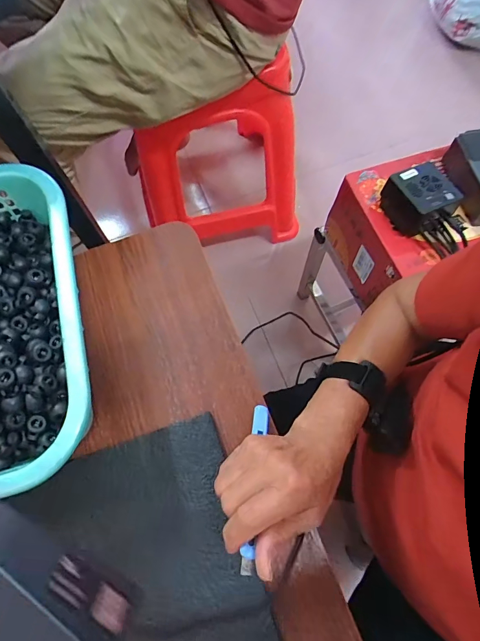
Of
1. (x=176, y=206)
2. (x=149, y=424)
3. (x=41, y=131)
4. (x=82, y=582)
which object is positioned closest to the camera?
(x=82, y=582)

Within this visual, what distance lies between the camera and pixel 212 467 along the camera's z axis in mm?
353

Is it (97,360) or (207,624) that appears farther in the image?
(97,360)

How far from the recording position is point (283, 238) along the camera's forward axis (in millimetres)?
1019

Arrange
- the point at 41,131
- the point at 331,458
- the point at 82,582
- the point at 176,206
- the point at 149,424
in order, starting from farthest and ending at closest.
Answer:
the point at 176,206
the point at 41,131
the point at 149,424
the point at 331,458
the point at 82,582

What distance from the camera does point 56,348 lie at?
0.334 meters

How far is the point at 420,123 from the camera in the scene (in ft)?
4.319

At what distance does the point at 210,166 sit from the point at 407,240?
737 millimetres

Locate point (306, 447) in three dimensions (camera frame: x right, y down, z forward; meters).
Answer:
(0.056, 0.106, 0.313)

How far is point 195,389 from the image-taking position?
0.390 m

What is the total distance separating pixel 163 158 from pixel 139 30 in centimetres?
23.9

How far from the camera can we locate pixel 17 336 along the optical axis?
33.6 centimetres

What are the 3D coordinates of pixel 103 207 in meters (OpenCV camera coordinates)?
(-0.432, -0.358, 1.195)

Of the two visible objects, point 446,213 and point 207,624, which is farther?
point 446,213

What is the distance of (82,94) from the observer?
558mm

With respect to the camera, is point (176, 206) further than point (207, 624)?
Yes

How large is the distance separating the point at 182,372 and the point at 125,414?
0.070 meters

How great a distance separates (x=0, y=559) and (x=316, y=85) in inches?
49.88

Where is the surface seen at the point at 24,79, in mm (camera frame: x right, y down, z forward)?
(-304, -339, 530)

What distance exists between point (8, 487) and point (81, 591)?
0.583 ft

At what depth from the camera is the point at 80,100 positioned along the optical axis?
566 mm

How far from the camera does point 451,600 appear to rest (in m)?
0.308
